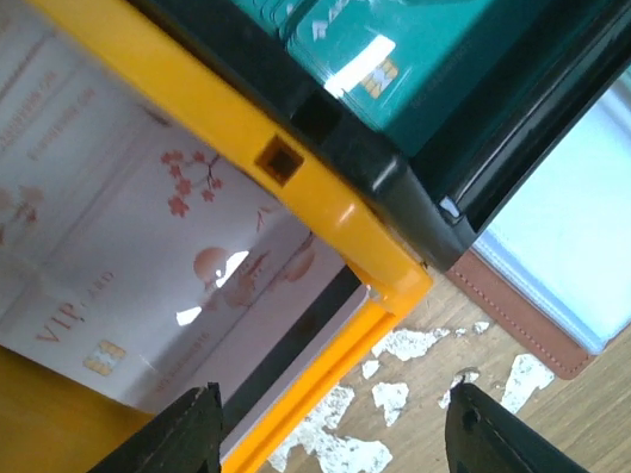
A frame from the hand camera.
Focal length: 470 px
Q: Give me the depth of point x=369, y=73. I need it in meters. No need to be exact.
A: 0.14 m
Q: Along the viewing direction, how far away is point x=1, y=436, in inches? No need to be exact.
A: 5 in
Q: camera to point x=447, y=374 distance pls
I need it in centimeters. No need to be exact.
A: 18 cm
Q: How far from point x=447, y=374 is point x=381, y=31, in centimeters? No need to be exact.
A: 12 cm
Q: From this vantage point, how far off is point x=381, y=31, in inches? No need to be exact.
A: 5 in
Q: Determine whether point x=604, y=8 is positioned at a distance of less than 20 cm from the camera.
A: yep
